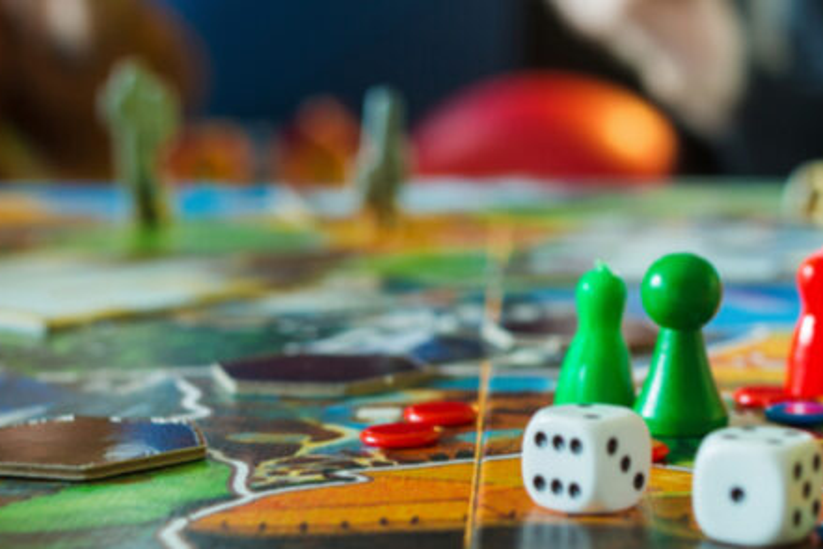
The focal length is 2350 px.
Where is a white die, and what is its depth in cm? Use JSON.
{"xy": [587, 458], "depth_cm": 26.9}
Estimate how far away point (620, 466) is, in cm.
27.4
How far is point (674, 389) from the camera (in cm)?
32.3
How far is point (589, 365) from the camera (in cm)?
33.5
